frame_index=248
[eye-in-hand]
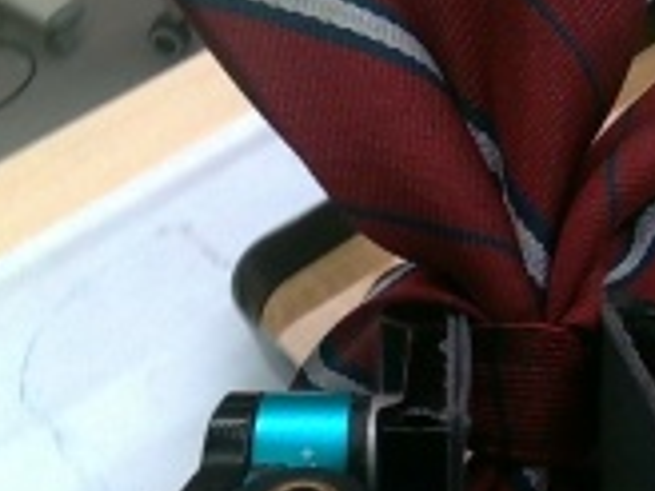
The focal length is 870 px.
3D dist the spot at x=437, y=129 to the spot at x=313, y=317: 18 centimeters
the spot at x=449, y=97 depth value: 9 centimeters
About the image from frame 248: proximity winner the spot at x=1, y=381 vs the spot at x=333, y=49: the spot at x=333, y=49
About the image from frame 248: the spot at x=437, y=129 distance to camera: 9 centimeters
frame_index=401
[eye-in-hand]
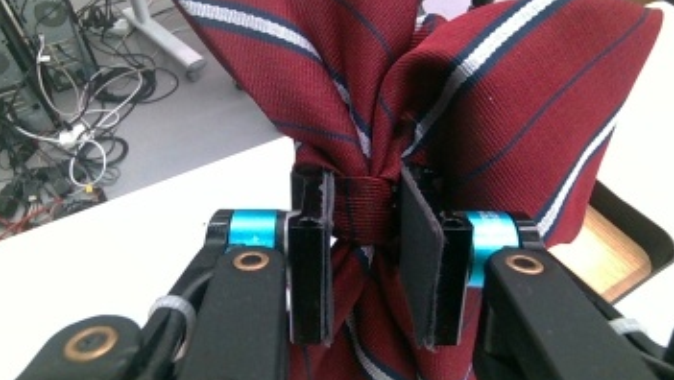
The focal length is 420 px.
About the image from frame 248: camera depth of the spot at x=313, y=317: 26 centimeters
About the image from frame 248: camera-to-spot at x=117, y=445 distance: 26 centimeters
